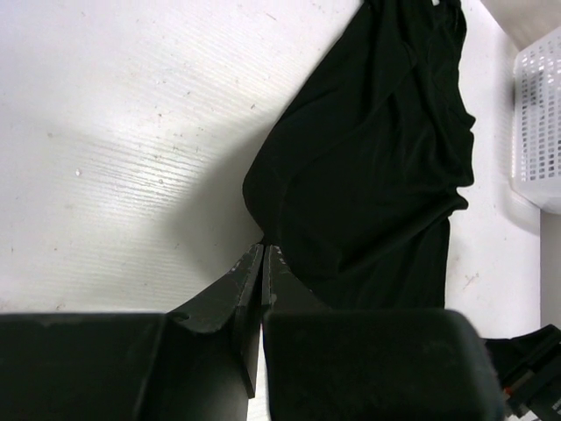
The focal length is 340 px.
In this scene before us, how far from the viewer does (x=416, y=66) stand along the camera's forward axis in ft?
1.392

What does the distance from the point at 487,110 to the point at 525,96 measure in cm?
11.9

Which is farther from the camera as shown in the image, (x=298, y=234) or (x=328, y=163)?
(x=328, y=163)

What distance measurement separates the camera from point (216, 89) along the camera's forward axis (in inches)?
10.23

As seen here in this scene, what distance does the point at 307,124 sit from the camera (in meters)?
0.309

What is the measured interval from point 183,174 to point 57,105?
0.084 m

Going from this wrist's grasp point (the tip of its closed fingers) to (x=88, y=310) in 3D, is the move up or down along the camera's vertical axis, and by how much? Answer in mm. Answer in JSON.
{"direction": "down", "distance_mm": 40}

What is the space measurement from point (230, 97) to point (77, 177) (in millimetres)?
127

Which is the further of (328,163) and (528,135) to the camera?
(528,135)

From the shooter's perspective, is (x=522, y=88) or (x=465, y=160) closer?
(x=465, y=160)

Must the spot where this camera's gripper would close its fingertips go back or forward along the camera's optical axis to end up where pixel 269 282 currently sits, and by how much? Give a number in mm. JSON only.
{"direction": "back", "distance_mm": 51}

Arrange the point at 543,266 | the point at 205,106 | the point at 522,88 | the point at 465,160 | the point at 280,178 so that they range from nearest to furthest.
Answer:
the point at 205,106
the point at 280,178
the point at 465,160
the point at 522,88
the point at 543,266

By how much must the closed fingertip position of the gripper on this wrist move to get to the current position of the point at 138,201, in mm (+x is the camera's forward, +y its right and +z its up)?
(72, -84, 26)

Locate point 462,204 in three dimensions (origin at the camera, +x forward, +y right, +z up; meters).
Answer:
(0.467, 0.259, 0.015)

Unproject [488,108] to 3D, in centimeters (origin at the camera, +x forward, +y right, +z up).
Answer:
(56.4, 35.8, 17.9)

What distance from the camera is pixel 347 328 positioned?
0.109 ft

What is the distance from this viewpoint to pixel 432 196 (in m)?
0.434

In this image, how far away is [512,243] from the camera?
1.953 feet

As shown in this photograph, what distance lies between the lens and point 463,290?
18.87 inches

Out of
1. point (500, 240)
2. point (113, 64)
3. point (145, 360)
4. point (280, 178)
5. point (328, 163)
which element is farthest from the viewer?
point (500, 240)

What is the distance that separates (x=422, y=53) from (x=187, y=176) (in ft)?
1.187

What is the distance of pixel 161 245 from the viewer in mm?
230

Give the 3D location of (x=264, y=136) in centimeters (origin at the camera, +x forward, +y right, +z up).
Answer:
(28.5, -0.8, 6.6)

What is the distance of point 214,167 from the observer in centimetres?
25.6

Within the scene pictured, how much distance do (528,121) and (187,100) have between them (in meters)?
0.627

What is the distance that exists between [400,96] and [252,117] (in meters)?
0.215

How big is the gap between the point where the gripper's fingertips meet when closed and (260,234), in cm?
12.8
